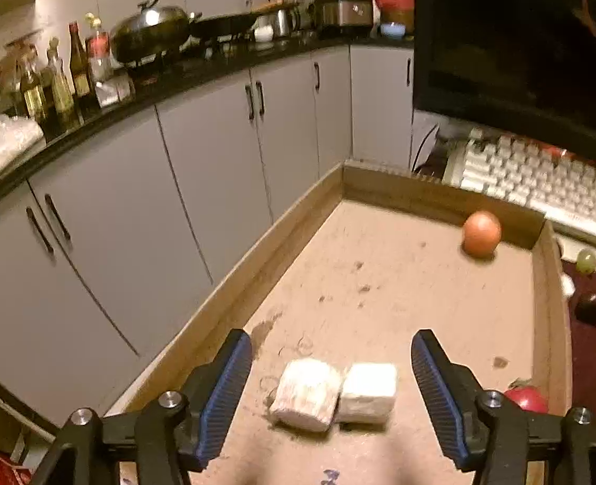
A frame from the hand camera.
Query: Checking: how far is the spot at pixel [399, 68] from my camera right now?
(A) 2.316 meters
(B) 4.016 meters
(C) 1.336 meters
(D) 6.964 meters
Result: C
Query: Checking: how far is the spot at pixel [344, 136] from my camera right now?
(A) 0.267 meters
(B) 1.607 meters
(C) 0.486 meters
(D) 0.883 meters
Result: B
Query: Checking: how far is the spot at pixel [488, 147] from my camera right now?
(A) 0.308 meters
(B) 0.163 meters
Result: A
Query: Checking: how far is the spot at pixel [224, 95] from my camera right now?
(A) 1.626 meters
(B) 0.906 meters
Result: B
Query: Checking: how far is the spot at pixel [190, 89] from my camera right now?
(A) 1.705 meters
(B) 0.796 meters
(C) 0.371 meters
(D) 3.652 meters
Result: B
